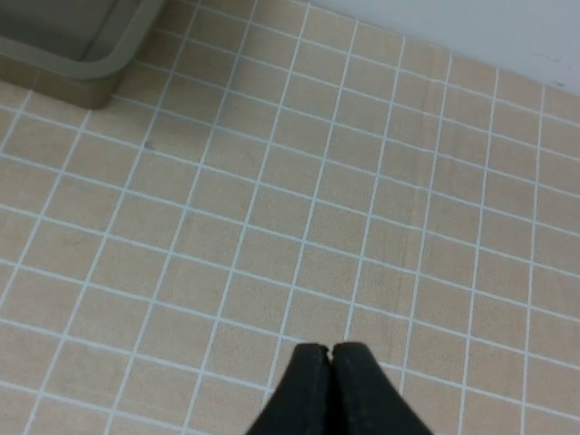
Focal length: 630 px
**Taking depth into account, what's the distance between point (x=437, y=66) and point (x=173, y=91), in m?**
0.249 m

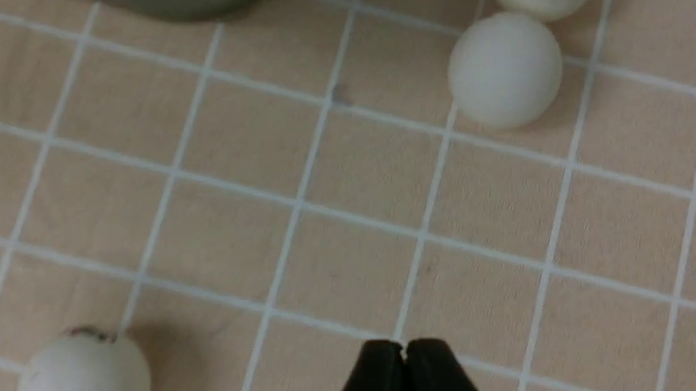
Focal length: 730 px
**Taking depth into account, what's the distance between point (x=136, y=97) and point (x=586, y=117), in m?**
0.172 m

